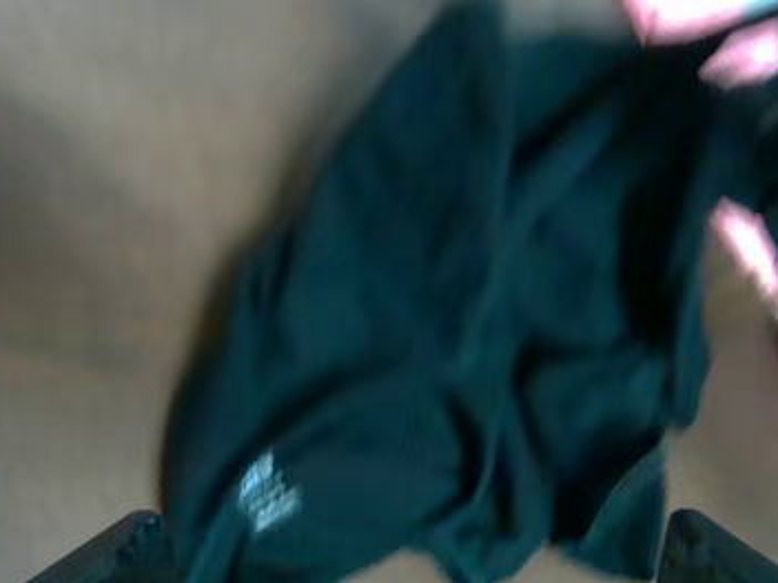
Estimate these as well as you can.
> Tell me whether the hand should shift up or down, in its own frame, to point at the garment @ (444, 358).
The gripper should go down.
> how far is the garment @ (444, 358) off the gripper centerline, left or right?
2.1cm right, roughly.
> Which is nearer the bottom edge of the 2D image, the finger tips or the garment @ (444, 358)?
The finger tips are nearer the bottom of the 2D image than the garment @ (444, 358).
